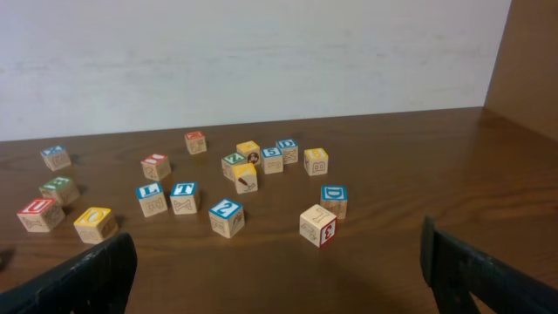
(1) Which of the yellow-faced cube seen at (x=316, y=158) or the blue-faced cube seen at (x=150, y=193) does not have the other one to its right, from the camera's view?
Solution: The yellow-faced cube.
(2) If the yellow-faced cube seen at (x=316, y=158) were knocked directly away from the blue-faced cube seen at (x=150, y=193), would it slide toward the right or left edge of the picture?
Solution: Right.
